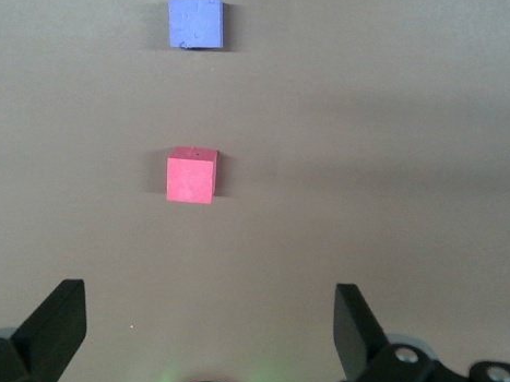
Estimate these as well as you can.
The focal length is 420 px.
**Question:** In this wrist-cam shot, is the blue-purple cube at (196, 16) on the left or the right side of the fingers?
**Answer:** left

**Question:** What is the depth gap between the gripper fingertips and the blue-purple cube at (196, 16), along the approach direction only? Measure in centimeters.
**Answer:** 36.1 centimeters

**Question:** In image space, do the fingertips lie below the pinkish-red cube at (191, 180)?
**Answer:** yes

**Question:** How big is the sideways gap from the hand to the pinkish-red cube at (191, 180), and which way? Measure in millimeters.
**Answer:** left: 50 millimeters

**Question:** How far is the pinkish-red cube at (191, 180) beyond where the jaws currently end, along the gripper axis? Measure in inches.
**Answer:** 15.4 inches

